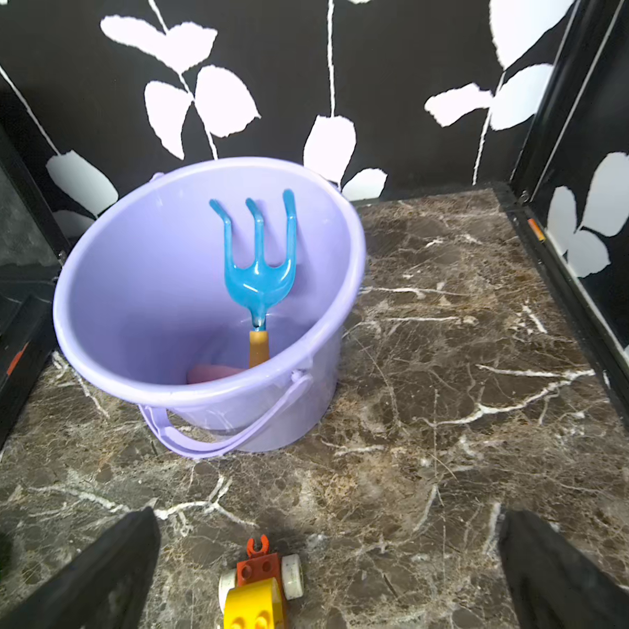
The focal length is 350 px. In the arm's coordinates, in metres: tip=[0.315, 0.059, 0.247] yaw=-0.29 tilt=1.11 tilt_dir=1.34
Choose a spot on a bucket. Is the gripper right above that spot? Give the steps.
Bucket: pixel (131, 282)
Spot straight below the gripper: (356, 578)
Error right in the picture ≈ -0.175 m
Error up in the picture ≈ 0.182 m
Picture right, in the arm's axes = (cos(yaw), sin(yaw)) = (cos(-0.29), sin(-0.29)) = (0.958, -0.286)
Picture up, in the arm's axes = (-sin(yaw), cos(yaw)) = (0.286, 0.958)
Move = error right · picture right + error up · picture up = -0.175 · (0.958, -0.286) + 0.182 · (0.286, 0.958) = (-0.116, 0.224) m
Goal = tip + move = (0.315, 0.059) + (-0.116, 0.224) = (0.199, 0.283) m
Length of the move = √((-0.116)² + 0.224²) = 0.252 m
Lined up (within 0.02 m)? 0.252 ≥ 0.02, so no
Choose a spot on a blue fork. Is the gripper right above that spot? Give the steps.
Blue fork: pixel (260, 267)
Spot straight below the gripper: (356, 578)
Error right in the picture ≈ -0.075 m
Error up in the picture ≈ 0.214 m
Picture right, in the arm's axes = (cos(yaw), sin(yaw)) = (cos(-0.29), sin(-0.29)) = (0.958, -0.286)
Picture up, in the arm's axes = (-sin(yaw), cos(yaw)) = (0.286, 0.958)
Move = error right · picture right + error up · picture up = -0.075 · (0.958, -0.286) + 0.214 · (0.286, 0.958) = (-0.011, 0.226) m
Goal = tip + move = (0.315, 0.059) + (-0.011, 0.226) = (0.304, 0.285) m
Length of the move = √((-0.011)² + 0.226²) = 0.226 m
Lined up (within 0.02 m)? 0.226 ≥ 0.02, so no
